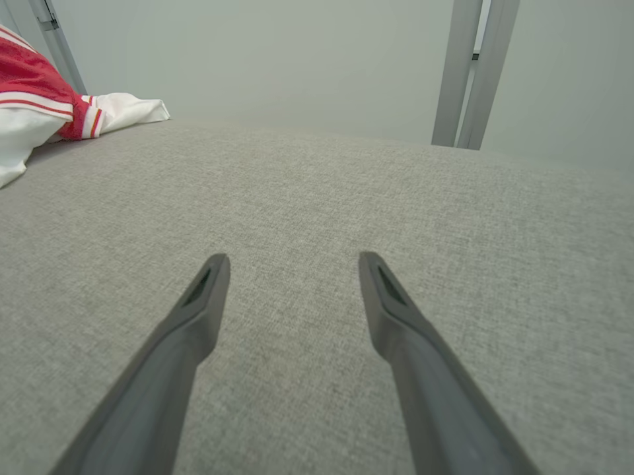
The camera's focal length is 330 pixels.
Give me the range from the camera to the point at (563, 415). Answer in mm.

97 mm, roughly.

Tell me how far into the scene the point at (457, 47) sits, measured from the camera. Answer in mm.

Looks like 489 mm.

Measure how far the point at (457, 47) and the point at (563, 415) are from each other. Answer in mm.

Somewhere around 527 mm.

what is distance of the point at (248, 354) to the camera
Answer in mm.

About 113 mm.

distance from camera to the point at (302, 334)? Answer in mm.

119 mm from the camera.

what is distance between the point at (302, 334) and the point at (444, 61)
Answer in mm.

Roughly 527 mm in a straight line.

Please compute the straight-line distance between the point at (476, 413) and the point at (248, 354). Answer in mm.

Roughly 74 mm.

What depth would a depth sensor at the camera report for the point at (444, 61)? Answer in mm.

Roughly 506 mm.

